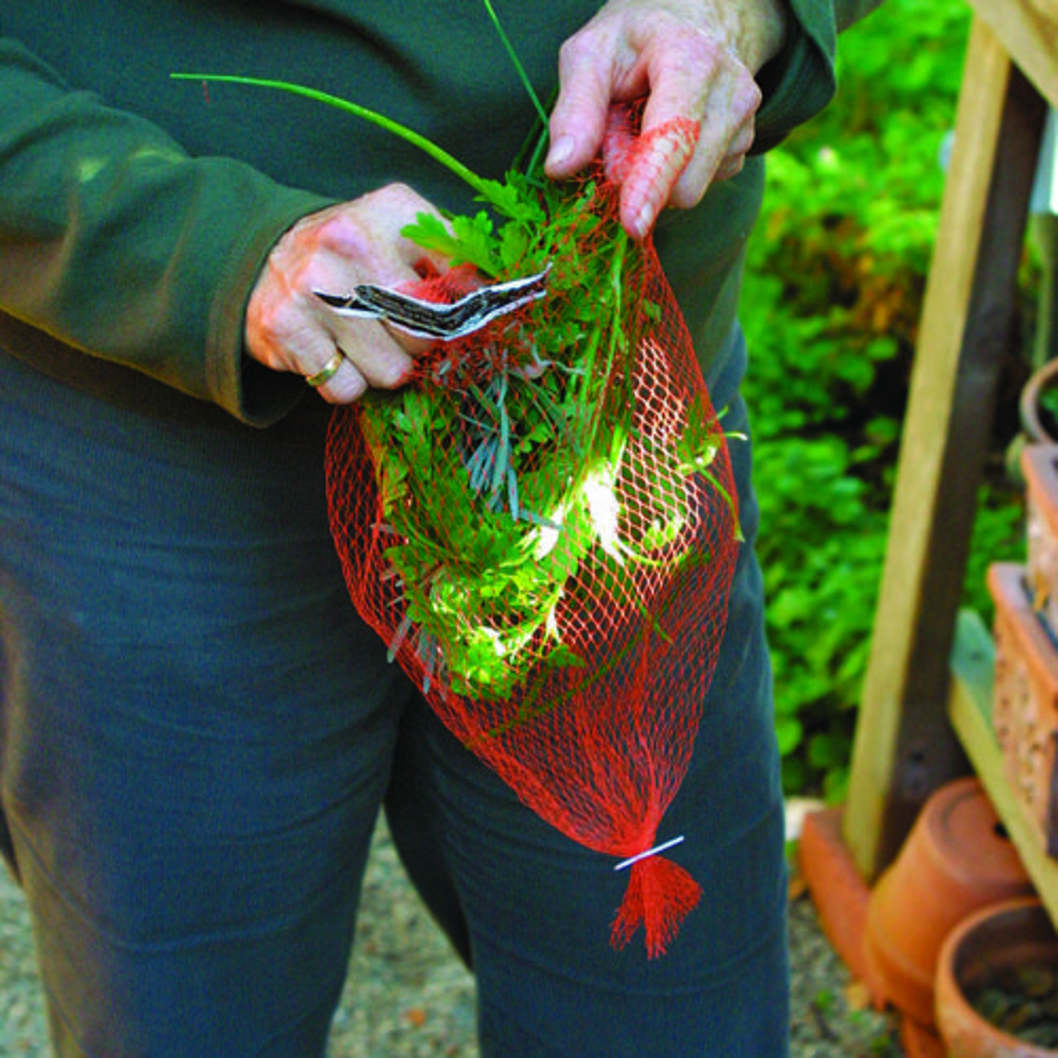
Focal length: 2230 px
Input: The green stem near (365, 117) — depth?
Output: 41.3 in
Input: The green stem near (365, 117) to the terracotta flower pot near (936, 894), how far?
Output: 36.4 in
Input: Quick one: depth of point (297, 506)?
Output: 44.7 in
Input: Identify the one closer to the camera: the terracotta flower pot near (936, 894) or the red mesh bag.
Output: The red mesh bag
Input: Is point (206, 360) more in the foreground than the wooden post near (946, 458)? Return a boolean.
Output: True
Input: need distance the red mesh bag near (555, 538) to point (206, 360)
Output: 7.1 in
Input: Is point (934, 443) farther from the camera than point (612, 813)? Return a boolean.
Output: True
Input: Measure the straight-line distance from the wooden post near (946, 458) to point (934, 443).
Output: 0.7 in
